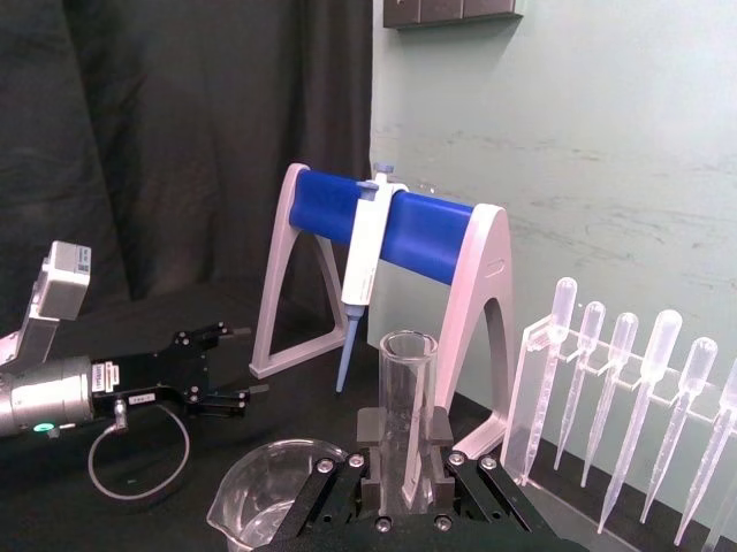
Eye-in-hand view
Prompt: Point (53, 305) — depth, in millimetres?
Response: About 311 mm.

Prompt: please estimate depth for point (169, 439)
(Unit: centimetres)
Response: About 49.8 cm.

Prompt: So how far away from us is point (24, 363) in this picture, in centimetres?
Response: About 34.3 cm.

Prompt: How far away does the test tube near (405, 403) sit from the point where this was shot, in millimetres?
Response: About 138 mm.

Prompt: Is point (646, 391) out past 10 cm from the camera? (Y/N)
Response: Y.

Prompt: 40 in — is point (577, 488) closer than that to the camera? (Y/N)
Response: Y.

